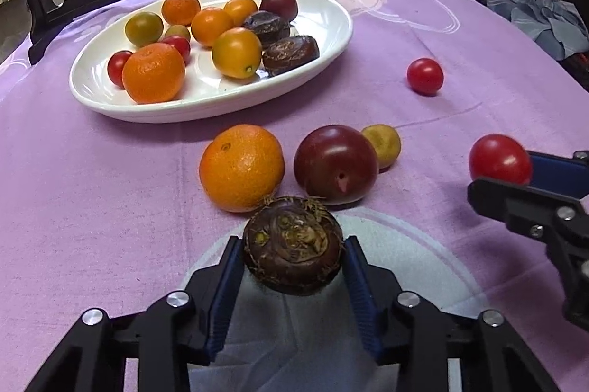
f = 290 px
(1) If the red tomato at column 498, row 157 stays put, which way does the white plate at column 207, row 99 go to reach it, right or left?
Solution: right
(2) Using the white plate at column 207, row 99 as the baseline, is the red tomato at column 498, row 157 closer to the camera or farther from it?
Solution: closer
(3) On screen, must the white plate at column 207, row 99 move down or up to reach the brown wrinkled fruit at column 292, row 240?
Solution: down
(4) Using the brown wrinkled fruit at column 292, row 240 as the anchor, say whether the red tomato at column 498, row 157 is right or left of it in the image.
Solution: right
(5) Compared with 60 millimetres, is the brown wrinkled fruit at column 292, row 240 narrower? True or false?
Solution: True.
